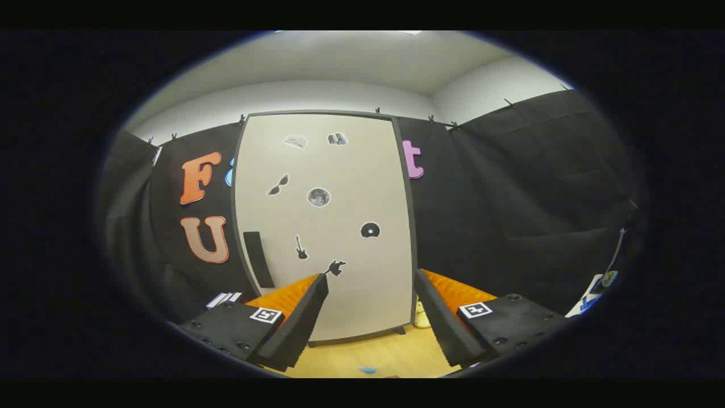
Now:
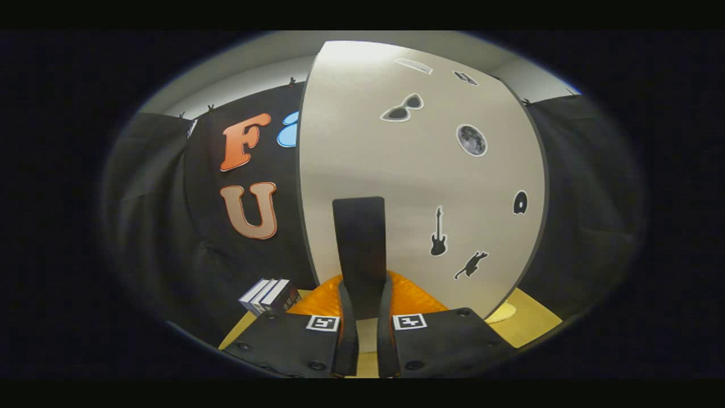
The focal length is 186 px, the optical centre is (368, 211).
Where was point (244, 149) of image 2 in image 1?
[199, 186]
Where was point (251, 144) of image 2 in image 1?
[205, 181]
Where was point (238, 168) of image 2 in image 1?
[194, 202]
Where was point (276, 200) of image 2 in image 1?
[226, 231]
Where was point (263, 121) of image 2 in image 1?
[215, 160]
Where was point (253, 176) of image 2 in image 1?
[206, 210]
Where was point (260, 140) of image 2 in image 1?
[212, 178]
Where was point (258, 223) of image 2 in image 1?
[213, 249]
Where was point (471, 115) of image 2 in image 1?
[325, 178]
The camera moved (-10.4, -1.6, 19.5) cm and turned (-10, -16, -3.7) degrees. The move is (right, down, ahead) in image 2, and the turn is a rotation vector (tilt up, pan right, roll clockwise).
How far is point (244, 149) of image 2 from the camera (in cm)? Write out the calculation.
Match in image 1: (199, 186)
Lens distortion: too large to triangulate
Estimated depth ≈ 80.6 cm
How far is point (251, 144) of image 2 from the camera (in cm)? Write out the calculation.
Match in image 1: (205, 181)
Lens distortion: too large to triangulate
Estimated depth ≈ 79.9 cm
